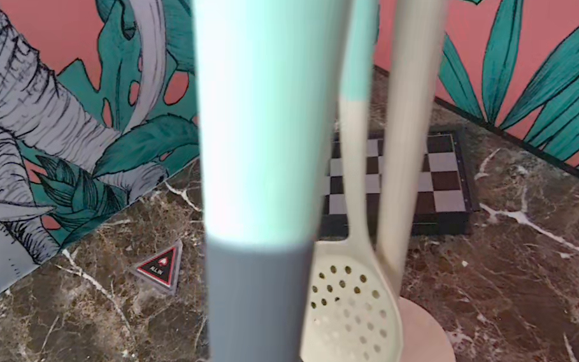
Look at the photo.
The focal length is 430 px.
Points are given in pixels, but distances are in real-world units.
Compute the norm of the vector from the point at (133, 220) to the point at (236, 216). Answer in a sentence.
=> The straight-line distance between the point at (133, 220) and the point at (236, 216) is 54.4 centimetres.
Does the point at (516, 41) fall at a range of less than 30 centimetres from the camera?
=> no
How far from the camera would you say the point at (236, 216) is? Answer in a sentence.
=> The z-distance from the camera to the point at (236, 216) is 5.0 centimetres.
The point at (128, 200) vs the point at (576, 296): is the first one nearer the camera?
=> no
